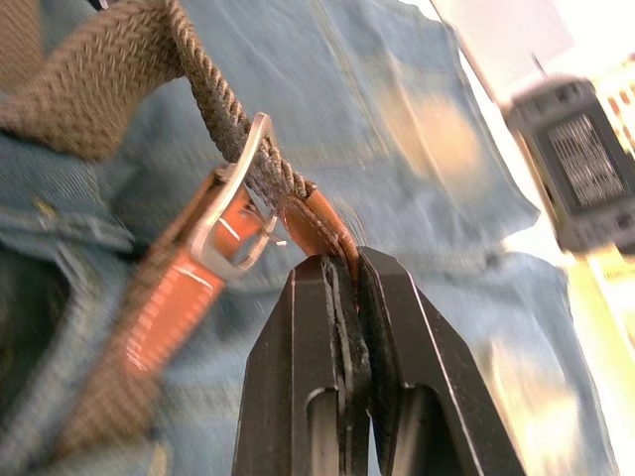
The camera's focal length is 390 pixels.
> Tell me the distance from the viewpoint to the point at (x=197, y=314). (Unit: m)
0.110 meters.
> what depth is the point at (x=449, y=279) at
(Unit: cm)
27.4 centimeters.
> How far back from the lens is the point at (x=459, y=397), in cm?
5.7 centimeters.
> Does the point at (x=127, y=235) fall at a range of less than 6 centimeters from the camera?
No.
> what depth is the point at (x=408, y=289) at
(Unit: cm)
7.2 centimeters.
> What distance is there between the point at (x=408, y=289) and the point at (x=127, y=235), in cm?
10.8 centimeters.
